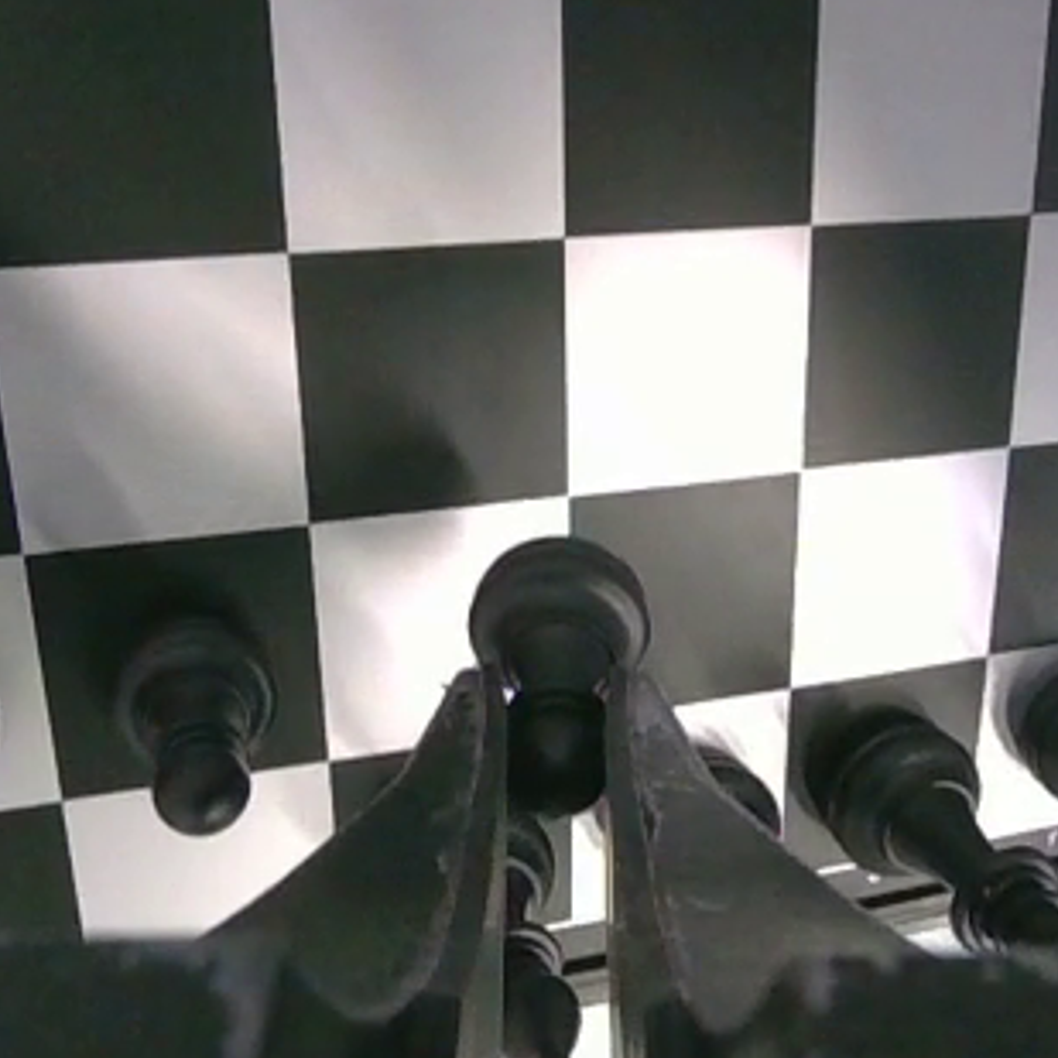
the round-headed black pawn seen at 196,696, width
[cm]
1.8 cm
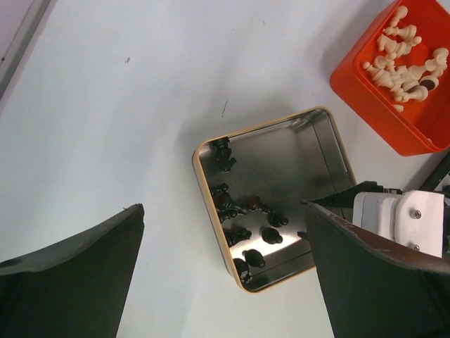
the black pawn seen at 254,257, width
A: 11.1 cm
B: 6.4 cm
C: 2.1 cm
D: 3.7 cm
C
